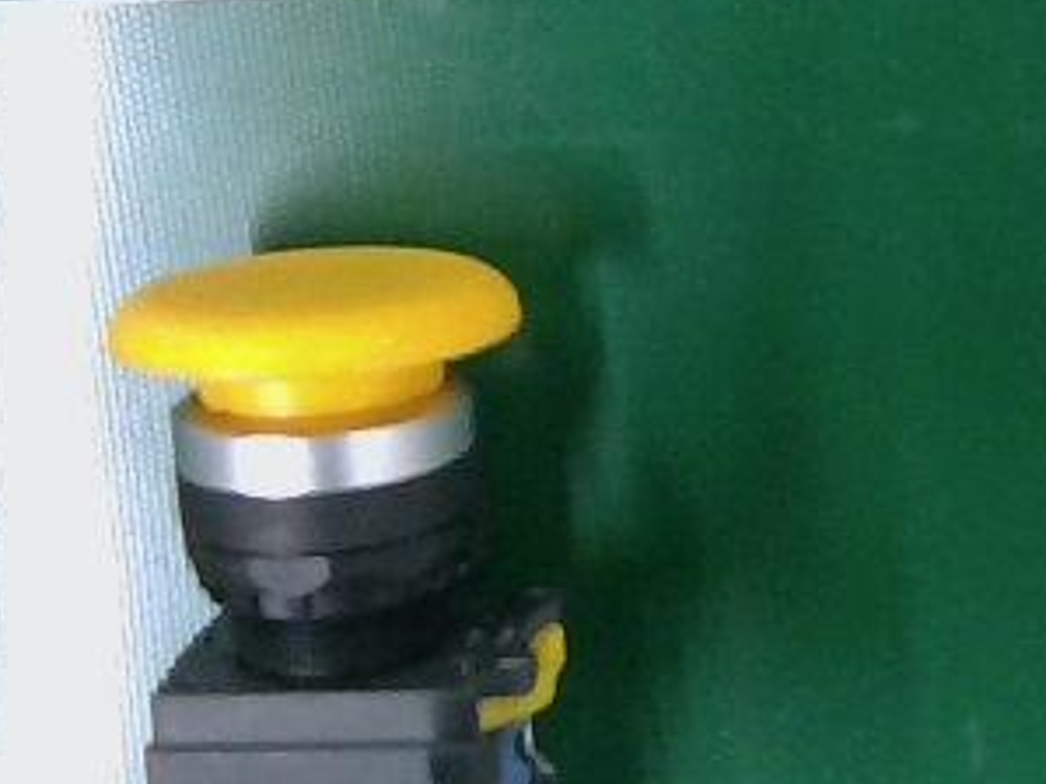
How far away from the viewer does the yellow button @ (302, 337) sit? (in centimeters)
15.4 centimeters.
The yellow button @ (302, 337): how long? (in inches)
1.6 inches.
